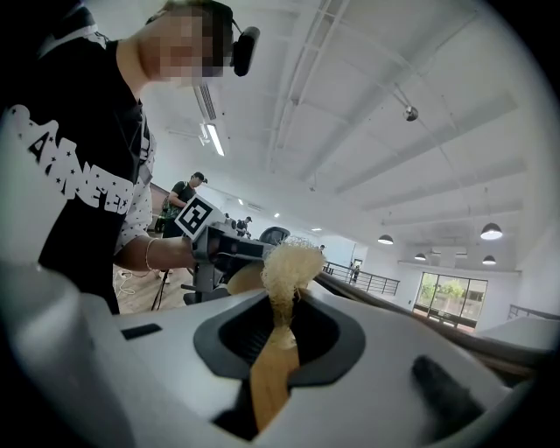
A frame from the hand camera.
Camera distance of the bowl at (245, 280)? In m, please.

roughly 0.17 meters

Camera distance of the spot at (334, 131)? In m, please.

roughly 2.48 meters

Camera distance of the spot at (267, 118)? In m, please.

roughly 2.50 meters

